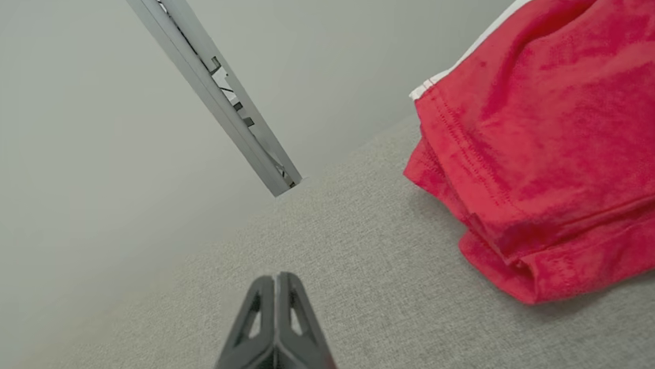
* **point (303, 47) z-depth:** 70.1 centimeters
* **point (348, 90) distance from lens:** 73.5 centimeters
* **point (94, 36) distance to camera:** 64.0 centimeters
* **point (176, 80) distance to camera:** 69.1 centimeters
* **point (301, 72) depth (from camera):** 71.3 centimeters
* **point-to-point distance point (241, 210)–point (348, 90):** 30.1 centimeters
